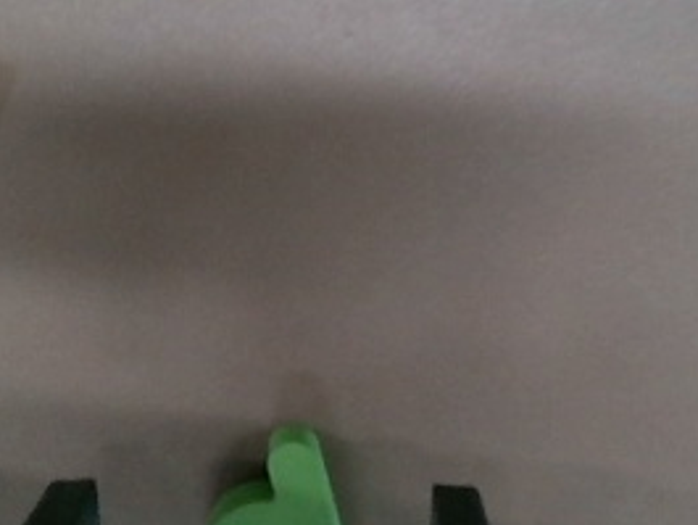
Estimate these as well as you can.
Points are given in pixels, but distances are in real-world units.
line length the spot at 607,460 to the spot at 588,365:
1.8 cm
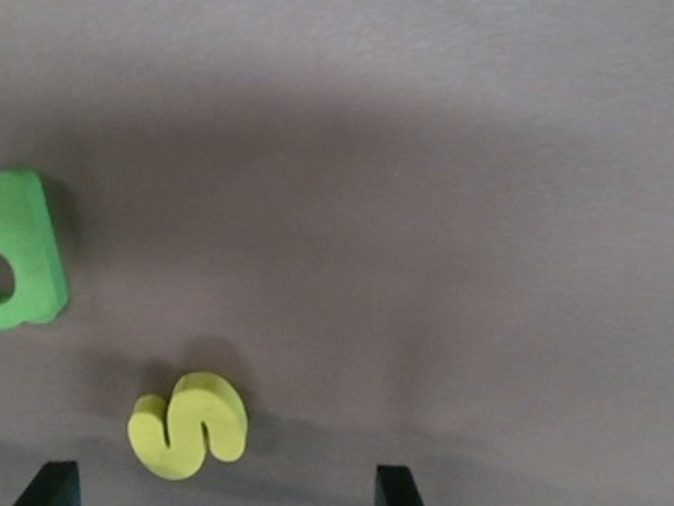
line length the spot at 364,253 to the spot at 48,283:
6.6 cm
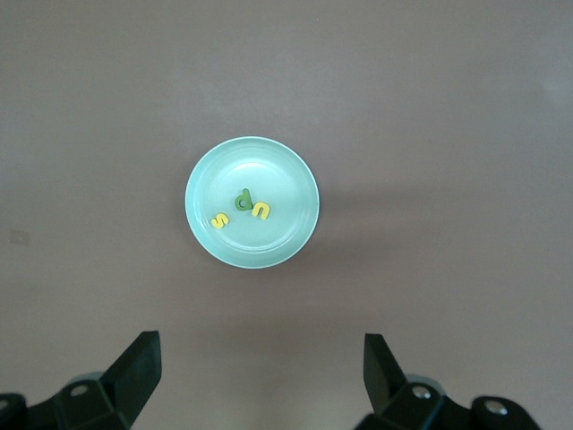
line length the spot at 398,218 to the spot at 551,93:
28.7 cm
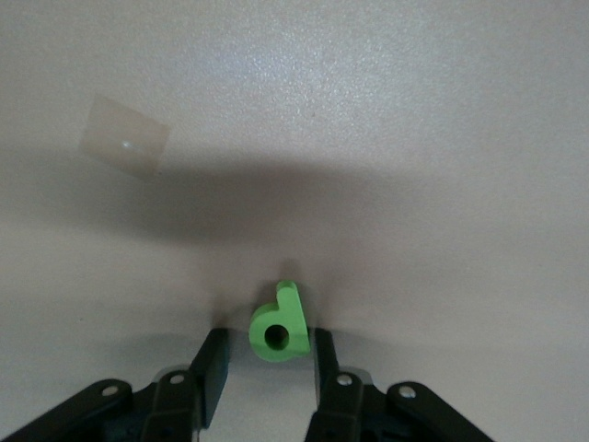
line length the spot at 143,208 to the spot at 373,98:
10.1 cm
